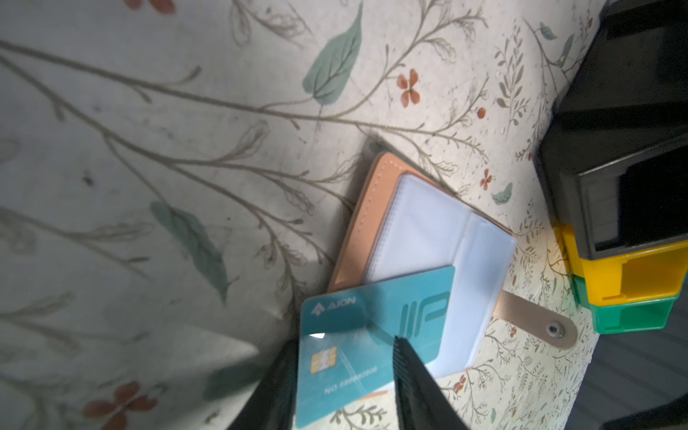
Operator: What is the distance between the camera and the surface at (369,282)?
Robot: 4.0 in
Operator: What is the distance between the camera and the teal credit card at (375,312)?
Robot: 4.1 in
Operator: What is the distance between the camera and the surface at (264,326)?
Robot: 3.5 in
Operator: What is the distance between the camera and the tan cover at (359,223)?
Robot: 3.7 in
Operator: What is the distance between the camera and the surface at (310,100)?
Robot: 3.1 in
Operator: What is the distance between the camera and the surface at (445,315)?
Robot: 5.4 in
